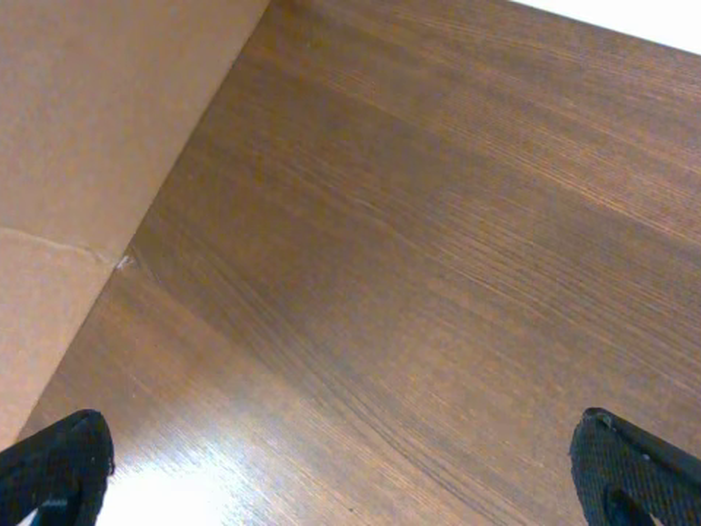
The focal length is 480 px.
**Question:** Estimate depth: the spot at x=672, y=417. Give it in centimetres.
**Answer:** Close to 35.1 cm.

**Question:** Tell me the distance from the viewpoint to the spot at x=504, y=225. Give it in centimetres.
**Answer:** The depth is 41.5 cm.

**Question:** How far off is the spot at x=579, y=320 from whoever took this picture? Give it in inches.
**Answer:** 15.0 in, roughly.

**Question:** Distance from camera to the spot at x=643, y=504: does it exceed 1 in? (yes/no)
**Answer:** Yes

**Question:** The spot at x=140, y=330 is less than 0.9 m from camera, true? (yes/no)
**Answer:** Yes

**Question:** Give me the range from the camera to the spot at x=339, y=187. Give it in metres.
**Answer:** Somewhere near 0.471 m.

